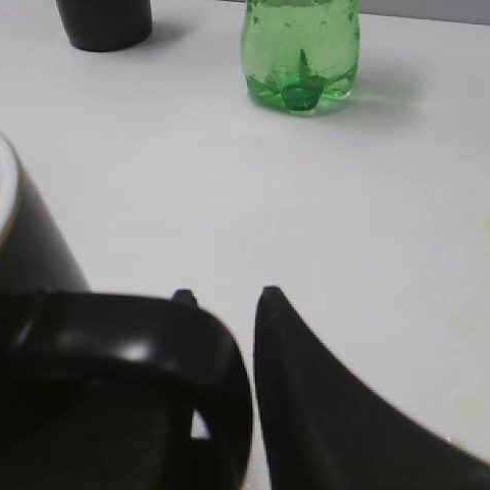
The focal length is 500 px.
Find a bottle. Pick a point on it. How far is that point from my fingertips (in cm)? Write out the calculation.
Where the fingertips would meet: pixel (228, 331), depth ~ 12.1 cm
Bottle: pixel (299, 43), depth ~ 23.1 cm
Ahead = object depth - fingertip depth = 23.1 - 12.1 = 11.0 cm
Right of the fingertips ~ 3.2 cm
Down from the fingertips ~ -11.0 cm
Total distance = sqrt(ahead**2 + right**2 + down**2) = sqrt(11.0**2 + 3.2**2 + (-11.0)**2) = 15.9 cm
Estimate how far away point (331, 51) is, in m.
0.24
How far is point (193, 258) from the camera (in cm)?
18.4
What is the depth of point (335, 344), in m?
0.15
